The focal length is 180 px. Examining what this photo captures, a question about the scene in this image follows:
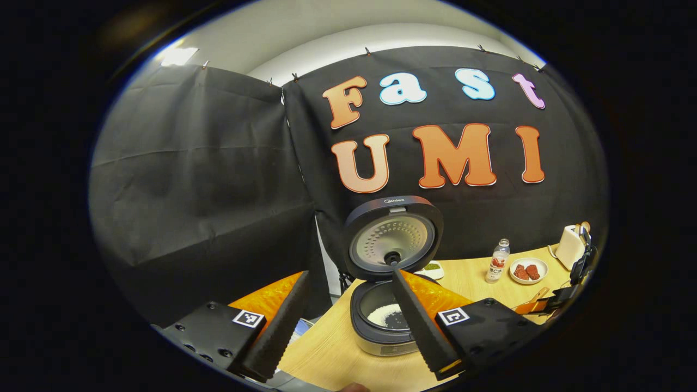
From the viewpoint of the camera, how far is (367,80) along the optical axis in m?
0.772

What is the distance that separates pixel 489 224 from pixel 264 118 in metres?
1.359

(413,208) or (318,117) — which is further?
(318,117)

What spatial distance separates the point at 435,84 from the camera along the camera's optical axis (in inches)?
24.06

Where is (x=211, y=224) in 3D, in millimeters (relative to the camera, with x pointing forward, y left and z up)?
(496, 509, -121)

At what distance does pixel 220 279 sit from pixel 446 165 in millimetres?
1096

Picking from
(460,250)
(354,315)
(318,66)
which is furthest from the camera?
(318,66)

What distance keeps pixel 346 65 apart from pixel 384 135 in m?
0.629

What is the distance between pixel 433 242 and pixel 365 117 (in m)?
0.758

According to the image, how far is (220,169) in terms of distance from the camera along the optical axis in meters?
0.570

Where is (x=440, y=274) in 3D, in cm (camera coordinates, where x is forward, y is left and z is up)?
(58.5, -38.6, -37.3)

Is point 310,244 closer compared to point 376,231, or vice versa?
point 376,231

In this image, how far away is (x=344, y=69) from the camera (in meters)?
0.817

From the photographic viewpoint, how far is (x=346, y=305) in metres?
0.518

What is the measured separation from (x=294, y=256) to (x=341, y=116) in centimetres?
95.6

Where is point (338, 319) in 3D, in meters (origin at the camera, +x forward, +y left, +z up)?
(0.433, 0.029, -0.459)

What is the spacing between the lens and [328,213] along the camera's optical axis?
1.102 meters

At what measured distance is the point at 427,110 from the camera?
2.200ft

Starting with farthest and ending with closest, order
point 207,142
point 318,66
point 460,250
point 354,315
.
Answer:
point 318,66 > point 460,250 > point 207,142 > point 354,315

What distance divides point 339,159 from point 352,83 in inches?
21.12

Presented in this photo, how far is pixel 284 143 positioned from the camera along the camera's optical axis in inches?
39.48

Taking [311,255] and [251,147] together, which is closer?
[251,147]

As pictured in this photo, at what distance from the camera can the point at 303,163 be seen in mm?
1070
